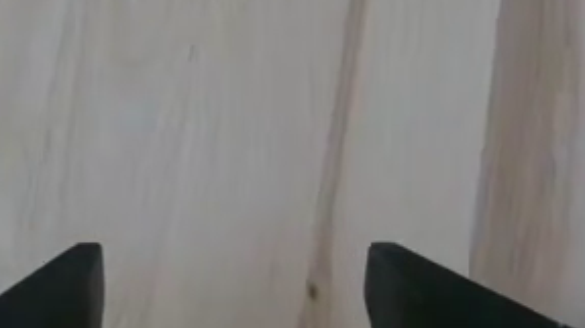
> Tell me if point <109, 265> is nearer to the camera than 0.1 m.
No
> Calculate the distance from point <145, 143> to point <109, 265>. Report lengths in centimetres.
4.1 cm
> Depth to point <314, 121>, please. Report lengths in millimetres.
215 mm
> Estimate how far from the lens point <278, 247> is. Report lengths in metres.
0.207 m
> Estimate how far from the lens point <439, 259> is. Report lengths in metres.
0.210 m
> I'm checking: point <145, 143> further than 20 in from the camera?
No
